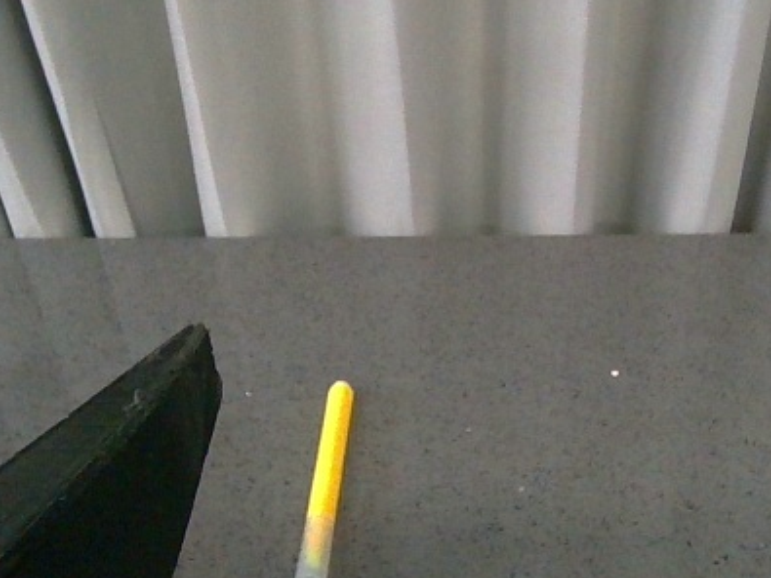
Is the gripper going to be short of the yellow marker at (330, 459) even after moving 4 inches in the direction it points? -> Yep.
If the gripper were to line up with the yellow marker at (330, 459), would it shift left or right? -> Left, I think.
